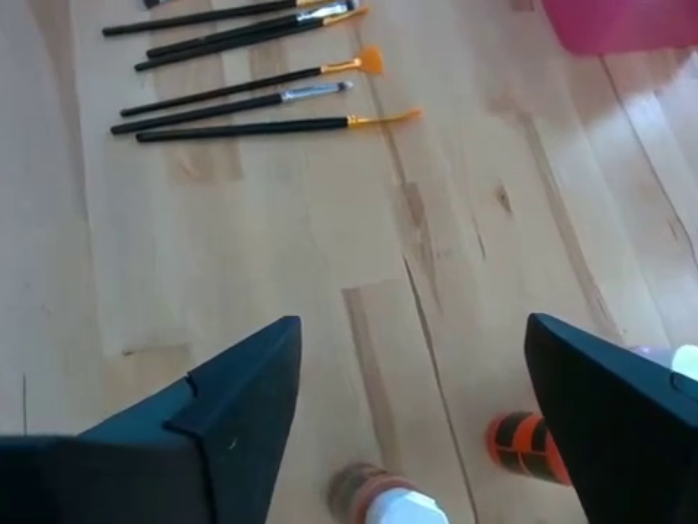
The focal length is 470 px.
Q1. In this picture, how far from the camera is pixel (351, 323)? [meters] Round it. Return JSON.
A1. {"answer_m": 0.28}

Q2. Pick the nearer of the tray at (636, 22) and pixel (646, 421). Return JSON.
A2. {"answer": "pixel (646, 421)"}

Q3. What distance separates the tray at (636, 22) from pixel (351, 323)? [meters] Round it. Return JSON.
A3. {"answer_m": 0.32}

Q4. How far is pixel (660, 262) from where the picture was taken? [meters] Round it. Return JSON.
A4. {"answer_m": 0.33}

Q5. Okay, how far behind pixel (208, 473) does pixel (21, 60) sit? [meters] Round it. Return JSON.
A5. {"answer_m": 0.23}

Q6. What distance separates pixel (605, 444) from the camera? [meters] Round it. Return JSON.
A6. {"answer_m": 0.07}

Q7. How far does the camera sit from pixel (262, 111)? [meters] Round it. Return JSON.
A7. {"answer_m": 0.31}

